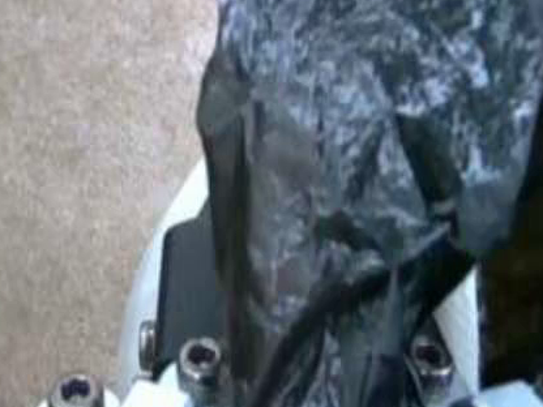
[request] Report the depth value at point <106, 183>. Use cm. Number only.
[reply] 59.0
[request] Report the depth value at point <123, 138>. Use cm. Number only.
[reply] 62.3
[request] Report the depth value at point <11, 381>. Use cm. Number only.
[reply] 47.0
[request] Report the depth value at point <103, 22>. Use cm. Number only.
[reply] 68.3
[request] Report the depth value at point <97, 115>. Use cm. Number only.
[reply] 62.4
